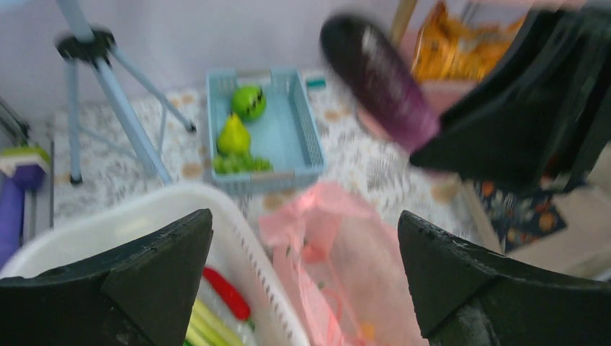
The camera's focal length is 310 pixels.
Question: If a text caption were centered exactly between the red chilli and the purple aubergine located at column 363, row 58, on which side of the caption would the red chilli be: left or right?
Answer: left

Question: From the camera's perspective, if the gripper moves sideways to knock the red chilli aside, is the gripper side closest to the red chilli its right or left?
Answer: left

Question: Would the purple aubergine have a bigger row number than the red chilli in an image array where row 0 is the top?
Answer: no

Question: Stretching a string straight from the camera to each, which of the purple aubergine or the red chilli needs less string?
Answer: the purple aubergine

